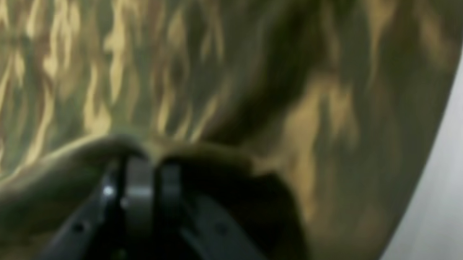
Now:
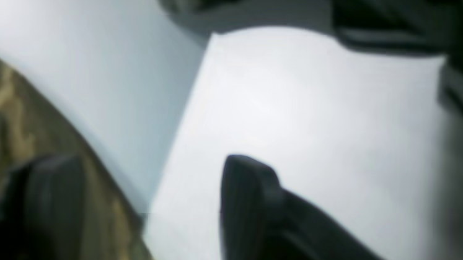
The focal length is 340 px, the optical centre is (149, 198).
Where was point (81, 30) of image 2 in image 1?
out of view
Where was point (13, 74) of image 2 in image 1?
out of view
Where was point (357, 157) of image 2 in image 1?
out of view
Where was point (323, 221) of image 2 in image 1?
on the gripper
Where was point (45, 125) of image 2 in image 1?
out of view
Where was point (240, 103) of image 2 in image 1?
out of view
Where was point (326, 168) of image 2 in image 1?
out of view
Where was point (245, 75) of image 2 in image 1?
out of view
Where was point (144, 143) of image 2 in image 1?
out of view
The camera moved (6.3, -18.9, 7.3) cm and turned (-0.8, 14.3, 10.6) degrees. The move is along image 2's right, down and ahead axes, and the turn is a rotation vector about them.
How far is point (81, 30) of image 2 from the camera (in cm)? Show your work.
Match in image 1: out of view, so can't triangulate
Depth by eye ≈ 17.1 cm
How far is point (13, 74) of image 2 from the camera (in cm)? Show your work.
Match in image 1: out of view, so can't triangulate
Depth by eye ≈ 17.0 cm
